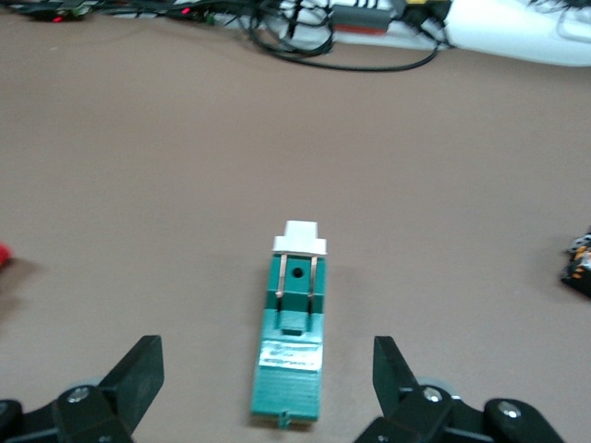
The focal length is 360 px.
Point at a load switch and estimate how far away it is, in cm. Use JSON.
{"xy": [294, 354], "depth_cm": 23.8}
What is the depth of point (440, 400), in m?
0.102
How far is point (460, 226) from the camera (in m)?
0.345
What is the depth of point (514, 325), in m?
0.289
